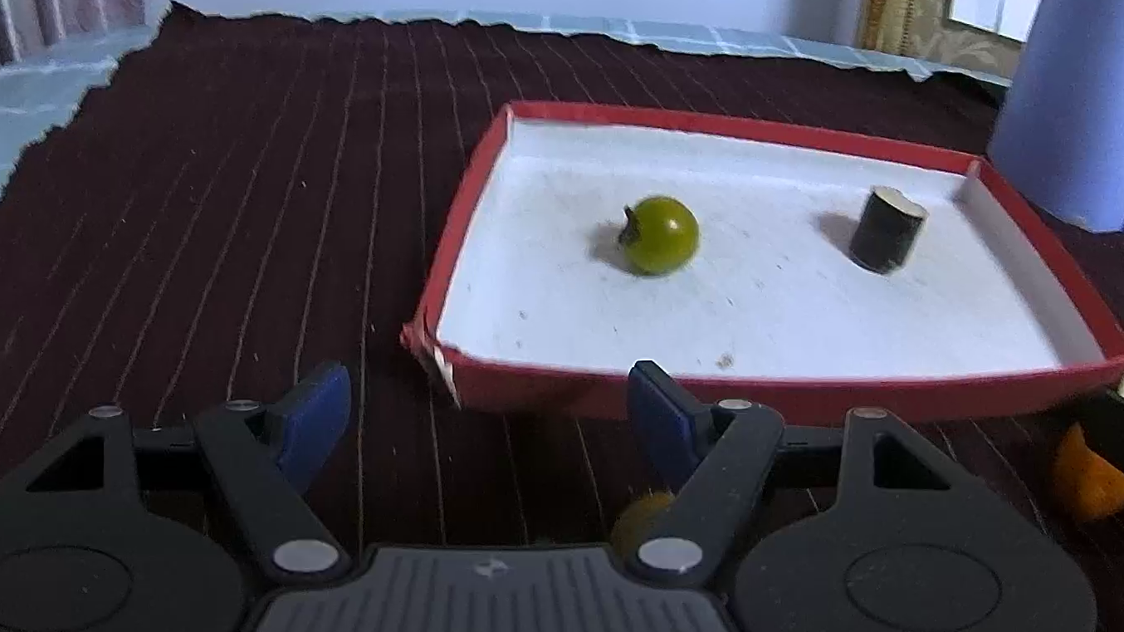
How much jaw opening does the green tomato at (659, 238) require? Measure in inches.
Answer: About 1.3 in.
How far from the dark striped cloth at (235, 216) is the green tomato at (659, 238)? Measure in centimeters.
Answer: About 21.2 cm.
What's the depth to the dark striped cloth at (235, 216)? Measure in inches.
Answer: About 12.1 in.
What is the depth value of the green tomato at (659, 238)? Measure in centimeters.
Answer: About 25.4 cm.
